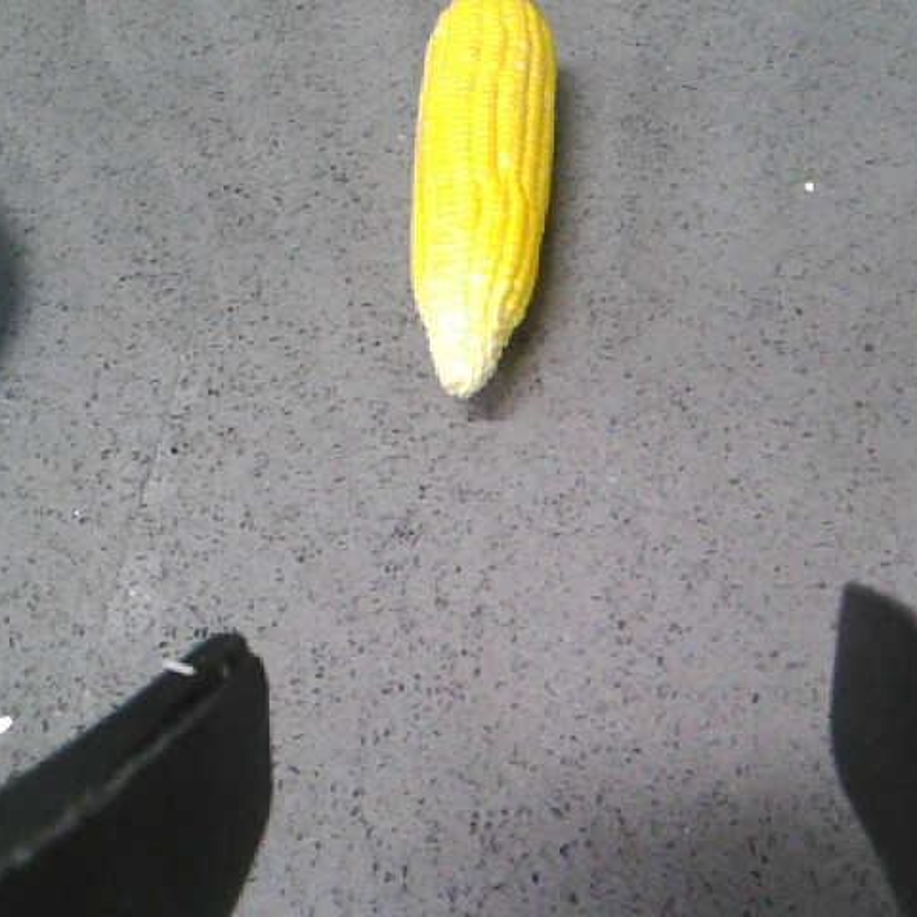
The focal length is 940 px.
Operator: What is the two-direction offset between the gripper axis and the corn in cm? Round it. Say it as you would aloud.
Robot: Left by two centimetres and up by five centimetres
Operator: What is the remaining forward travel for the fingers to reach the corn in cm? Round it. Say it as you would aloud.
Robot: Twenty-three centimetres
